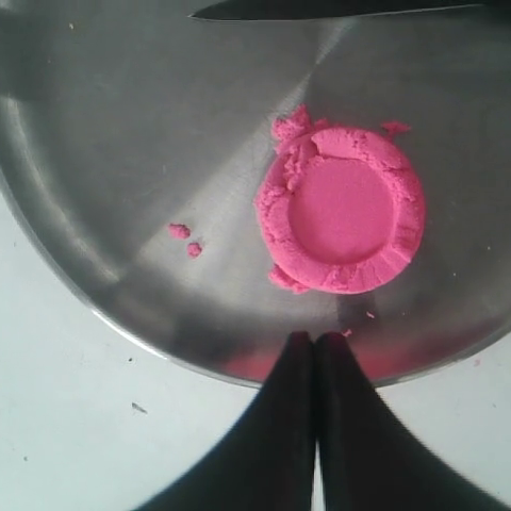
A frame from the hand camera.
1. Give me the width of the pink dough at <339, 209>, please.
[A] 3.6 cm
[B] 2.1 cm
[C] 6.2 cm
[C] 6.2 cm
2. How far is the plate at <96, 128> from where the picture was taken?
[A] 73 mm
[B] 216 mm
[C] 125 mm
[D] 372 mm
[B] 216 mm
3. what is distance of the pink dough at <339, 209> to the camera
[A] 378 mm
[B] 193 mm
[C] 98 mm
[B] 193 mm
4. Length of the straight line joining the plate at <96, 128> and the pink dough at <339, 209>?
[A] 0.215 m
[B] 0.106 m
[B] 0.106 m
